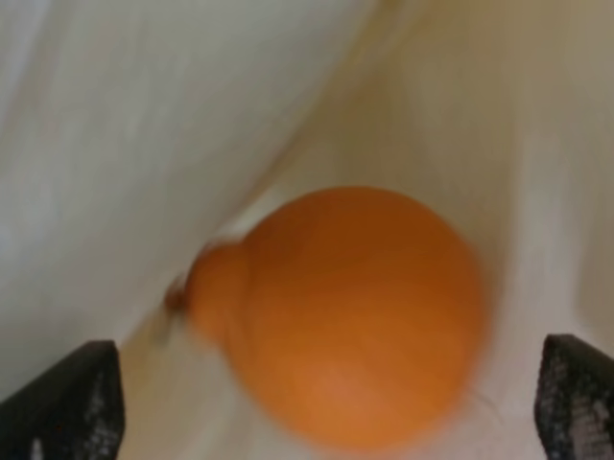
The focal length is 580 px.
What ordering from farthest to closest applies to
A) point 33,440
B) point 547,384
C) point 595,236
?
point 595,236, point 547,384, point 33,440

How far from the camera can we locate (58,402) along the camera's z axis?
93 millimetres

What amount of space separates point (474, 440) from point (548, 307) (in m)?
0.06

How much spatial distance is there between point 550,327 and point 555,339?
0.332 feet

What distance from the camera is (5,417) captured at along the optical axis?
0.09 metres

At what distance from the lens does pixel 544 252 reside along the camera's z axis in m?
0.21

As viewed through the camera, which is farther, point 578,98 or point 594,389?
point 578,98

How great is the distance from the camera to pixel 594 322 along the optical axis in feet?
0.66

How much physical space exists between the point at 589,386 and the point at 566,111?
0.432 ft

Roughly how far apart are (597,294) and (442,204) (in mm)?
61

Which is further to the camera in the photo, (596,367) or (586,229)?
(586,229)

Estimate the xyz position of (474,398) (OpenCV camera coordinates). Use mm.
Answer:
(61, 62, 216)

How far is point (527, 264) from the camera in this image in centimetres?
21.0

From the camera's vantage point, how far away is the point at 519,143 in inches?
8.33

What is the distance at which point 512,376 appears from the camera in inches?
8.31

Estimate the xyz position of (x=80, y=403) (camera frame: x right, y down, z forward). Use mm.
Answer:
(-39, 30, 101)

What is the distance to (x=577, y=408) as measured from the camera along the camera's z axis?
0.10 m

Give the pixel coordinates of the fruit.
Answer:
[345, 317]
